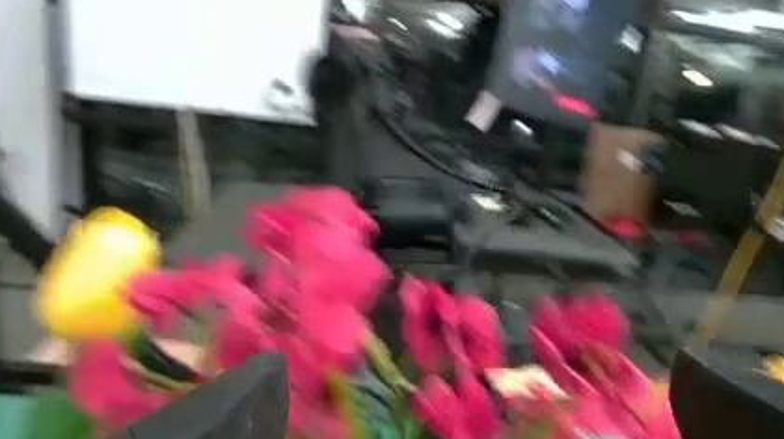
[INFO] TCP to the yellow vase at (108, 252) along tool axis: 9.8 cm.
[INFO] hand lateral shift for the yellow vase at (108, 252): Left 12.2 cm.
